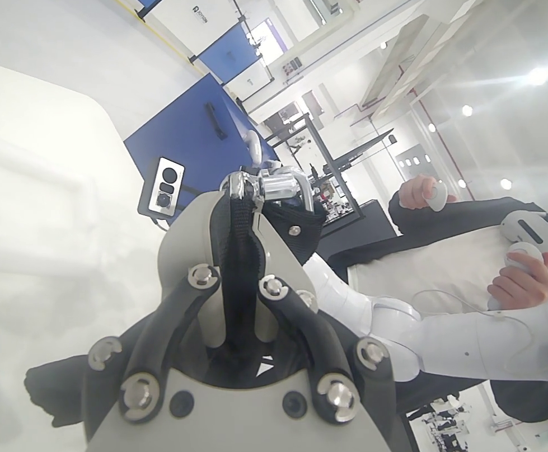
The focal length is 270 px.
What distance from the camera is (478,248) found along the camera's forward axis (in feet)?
2.04

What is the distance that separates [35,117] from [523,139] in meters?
6.53

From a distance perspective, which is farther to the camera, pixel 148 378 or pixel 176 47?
pixel 176 47

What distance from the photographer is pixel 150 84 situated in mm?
2412

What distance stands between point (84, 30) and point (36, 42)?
25.76 inches

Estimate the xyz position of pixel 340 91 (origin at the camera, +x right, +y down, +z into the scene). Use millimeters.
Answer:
(1620, -3299, 6627)

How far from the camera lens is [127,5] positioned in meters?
2.67

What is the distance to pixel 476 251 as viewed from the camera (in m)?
0.62

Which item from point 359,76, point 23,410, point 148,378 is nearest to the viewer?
point 148,378

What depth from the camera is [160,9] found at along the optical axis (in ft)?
9.66

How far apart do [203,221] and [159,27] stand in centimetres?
424.0

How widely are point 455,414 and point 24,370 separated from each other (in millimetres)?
7115

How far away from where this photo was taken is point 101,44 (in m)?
1.89

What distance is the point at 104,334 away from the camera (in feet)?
1.11

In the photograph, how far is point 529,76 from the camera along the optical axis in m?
4.21

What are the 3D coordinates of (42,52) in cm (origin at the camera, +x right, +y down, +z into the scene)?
(-131.3, -99.2, 129.0)

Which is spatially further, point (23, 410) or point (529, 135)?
point (529, 135)

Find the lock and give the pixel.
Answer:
[265, 184]
